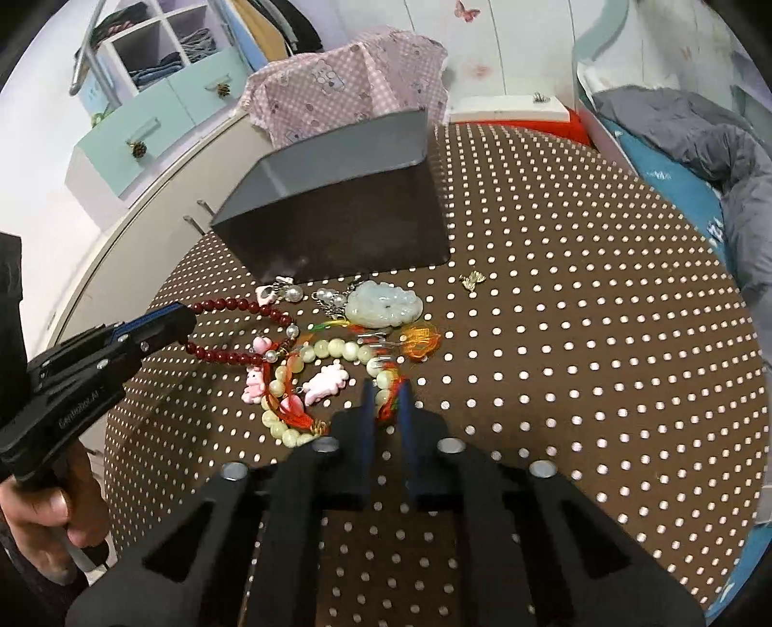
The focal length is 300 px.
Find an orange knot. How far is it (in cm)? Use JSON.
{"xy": [422, 340], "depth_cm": 14.2}
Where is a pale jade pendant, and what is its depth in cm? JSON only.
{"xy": [384, 304], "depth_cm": 15.9}
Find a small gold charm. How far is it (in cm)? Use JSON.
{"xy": [472, 280], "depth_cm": 15.5}
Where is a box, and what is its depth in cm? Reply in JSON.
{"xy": [338, 232], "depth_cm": 16.1}
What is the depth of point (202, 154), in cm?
67.8
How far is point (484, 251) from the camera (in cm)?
16.8
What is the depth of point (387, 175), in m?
0.127
